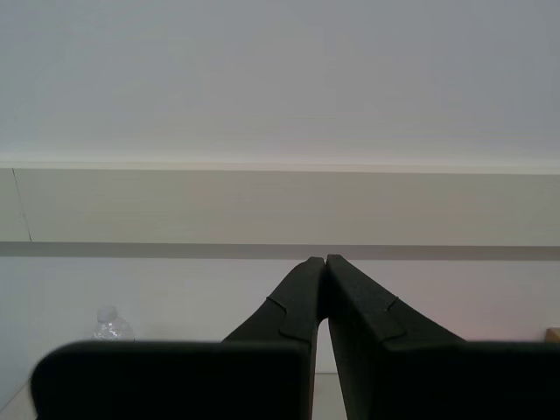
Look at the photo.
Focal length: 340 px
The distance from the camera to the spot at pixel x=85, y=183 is 46 cm.
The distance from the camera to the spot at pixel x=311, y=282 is 8 cm.
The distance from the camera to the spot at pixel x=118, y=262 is 53 cm.
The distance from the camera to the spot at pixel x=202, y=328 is 46 cm.
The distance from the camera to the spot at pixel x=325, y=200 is 47 cm.
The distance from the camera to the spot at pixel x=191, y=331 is 46 cm.
